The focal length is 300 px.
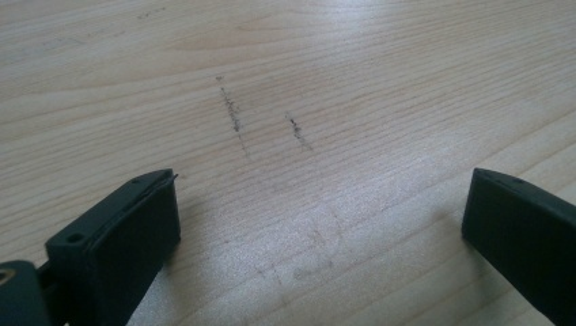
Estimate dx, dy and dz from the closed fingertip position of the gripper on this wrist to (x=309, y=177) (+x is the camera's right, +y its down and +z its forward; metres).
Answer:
(-0.002, -0.002, -0.008)

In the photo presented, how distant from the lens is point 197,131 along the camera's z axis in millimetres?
115

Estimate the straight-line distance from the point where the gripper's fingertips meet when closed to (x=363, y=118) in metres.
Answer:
0.032

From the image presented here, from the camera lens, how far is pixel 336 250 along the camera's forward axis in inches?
3.72

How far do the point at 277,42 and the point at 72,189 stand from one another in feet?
0.334

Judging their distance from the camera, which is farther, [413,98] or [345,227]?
[413,98]

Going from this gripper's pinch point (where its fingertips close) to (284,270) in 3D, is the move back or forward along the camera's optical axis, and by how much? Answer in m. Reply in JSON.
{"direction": "back", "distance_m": 0.022}

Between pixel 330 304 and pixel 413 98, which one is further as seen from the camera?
pixel 413 98

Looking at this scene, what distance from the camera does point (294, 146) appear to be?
0.112 metres

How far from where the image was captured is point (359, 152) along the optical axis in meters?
0.110

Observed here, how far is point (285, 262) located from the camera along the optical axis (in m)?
0.093

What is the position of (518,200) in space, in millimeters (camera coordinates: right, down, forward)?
(53, 9, 68)

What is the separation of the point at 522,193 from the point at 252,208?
0.075 m

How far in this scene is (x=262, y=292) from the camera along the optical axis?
8.9 cm

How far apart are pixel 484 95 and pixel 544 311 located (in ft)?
0.283

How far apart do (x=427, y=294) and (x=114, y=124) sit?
0.127 m

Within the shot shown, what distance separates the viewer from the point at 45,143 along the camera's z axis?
11.4 centimetres

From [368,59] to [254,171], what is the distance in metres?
0.072

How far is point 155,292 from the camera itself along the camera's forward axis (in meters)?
0.090

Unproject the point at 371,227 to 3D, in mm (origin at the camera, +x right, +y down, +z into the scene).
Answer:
(27, 21, 98)

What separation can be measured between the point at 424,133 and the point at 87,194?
126 mm

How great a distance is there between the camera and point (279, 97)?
12.2 centimetres

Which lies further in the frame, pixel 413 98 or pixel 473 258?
pixel 413 98

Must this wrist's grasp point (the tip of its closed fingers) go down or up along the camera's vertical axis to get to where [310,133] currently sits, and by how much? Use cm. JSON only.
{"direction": "up", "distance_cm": 1.9}

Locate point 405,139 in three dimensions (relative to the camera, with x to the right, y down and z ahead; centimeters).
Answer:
(4.5, -0.9, 11.2)
